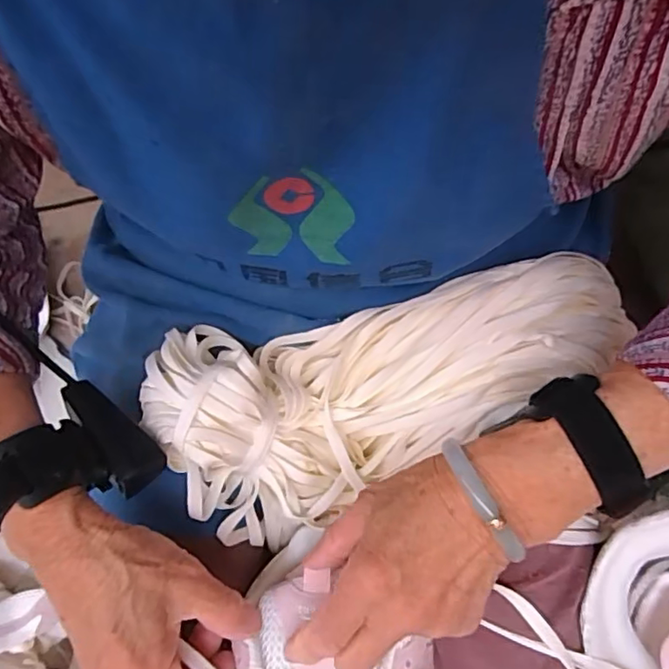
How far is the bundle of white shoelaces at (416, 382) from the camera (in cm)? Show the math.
Endpoints: (172, 469), (587, 256)
Actual span ≈ 30.3 cm
Span in pixels = √((587 - 172)² + (469 - 256)²) = 466 px
Focal length ≈ 570 px
Distance = focal length · actual span / span in pixels = 570 · 30.3 / 466 = 37.1 cm
